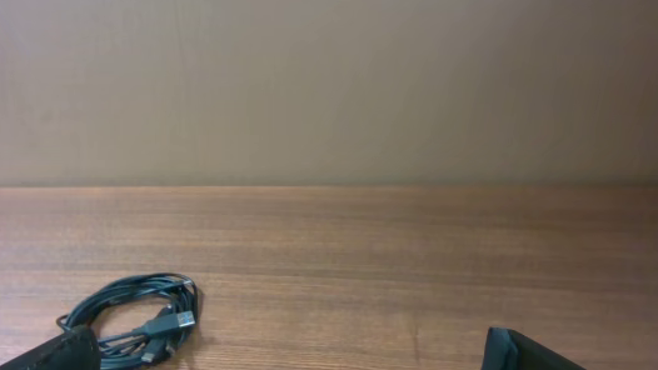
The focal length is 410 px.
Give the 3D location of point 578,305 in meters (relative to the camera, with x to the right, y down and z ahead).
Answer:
(0.228, 0.111, 0.385)

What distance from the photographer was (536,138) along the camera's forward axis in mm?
621

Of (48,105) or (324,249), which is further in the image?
(48,105)

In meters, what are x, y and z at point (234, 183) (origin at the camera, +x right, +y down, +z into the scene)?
(-0.155, -0.003, 0.656)

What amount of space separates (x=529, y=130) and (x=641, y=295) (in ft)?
0.93

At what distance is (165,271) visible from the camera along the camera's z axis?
1.411 feet

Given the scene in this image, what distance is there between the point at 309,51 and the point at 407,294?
35.7 centimetres

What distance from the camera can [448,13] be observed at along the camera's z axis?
0.55 m

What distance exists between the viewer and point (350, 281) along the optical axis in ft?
1.37

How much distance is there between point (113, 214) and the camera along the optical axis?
1.820 feet

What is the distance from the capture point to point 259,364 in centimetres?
31.6

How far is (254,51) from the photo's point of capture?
57.4cm

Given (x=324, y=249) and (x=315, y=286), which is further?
(x=324, y=249)

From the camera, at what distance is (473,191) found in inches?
24.25

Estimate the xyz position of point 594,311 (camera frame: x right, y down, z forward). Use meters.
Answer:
(0.239, 0.115, 0.378)

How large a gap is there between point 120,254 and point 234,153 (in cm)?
24.1

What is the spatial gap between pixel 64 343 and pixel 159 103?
0.59m

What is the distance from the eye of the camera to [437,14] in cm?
55.3

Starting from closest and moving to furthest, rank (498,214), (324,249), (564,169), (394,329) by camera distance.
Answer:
1. (394,329)
2. (324,249)
3. (498,214)
4. (564,169)

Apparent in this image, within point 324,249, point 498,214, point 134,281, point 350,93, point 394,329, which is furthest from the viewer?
point 350,93

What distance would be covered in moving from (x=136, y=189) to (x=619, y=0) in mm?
722

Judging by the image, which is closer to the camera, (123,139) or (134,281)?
(134,281)

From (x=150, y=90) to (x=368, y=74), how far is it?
32.4cm
